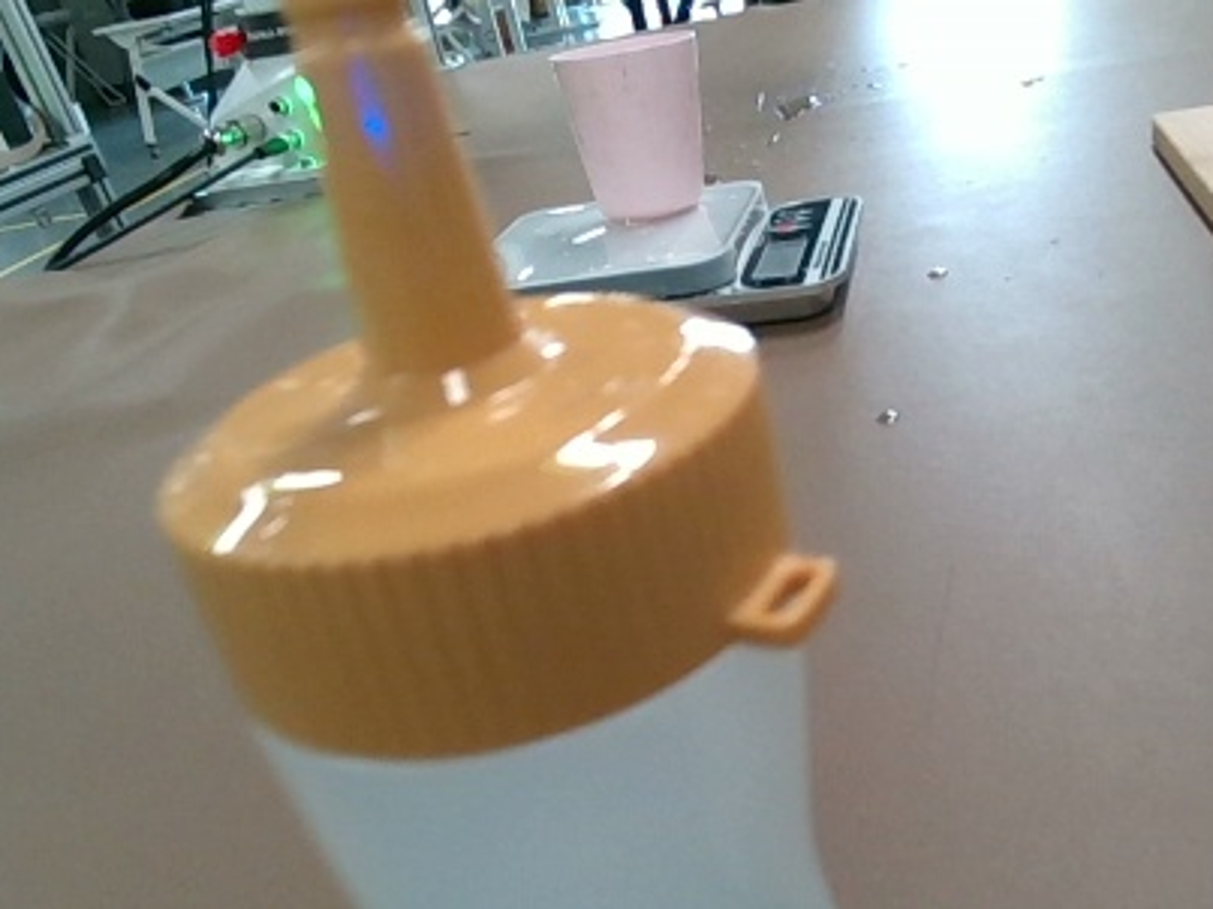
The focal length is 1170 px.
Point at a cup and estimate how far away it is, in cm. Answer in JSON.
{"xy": [633, 94], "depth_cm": 57.2}
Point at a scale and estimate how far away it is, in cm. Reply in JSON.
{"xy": [744, 260], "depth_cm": 58.1}
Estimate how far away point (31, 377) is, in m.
0.71
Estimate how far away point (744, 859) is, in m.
0.11
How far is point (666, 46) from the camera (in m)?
0.56
